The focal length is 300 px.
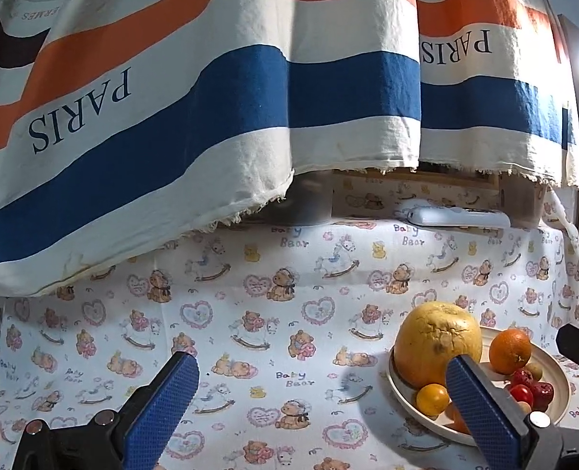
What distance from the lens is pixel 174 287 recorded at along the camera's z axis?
28.9 cm

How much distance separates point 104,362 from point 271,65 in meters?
0.35

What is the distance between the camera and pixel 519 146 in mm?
248

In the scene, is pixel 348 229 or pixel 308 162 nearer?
pixel 308 162

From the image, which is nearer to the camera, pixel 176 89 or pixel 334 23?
pixel 176 89

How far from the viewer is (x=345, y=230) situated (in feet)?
0.99

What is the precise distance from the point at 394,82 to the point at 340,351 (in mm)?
284

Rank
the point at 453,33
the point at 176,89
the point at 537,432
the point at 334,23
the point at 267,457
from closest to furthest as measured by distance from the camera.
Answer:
the point at 537,432, the point at 267,457, the point at 176,89, the point at 334,23, the point at 453,33

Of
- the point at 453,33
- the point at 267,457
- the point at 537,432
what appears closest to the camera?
the point at 537,432

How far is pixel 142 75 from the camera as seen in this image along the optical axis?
21.4 cm

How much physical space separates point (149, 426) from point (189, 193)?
0.17m

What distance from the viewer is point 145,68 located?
8.38 inches

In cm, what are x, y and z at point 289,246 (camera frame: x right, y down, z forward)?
(0.0, 1.1, 29.4)

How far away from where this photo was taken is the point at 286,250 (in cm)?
29.4

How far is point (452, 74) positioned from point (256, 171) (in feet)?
1.03

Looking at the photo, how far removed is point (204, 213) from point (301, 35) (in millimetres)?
194

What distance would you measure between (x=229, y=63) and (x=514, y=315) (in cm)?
45.5

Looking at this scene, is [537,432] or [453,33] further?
[453,33]

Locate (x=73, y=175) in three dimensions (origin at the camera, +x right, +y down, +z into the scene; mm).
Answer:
(-202, -61, 218)

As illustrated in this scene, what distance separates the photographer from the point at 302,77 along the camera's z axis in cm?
24.6

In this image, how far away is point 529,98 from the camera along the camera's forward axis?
0.23m

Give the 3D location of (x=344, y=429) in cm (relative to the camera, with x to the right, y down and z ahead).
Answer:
(4.1, 15.6, 19.7)

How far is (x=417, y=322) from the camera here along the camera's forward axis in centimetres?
23.3
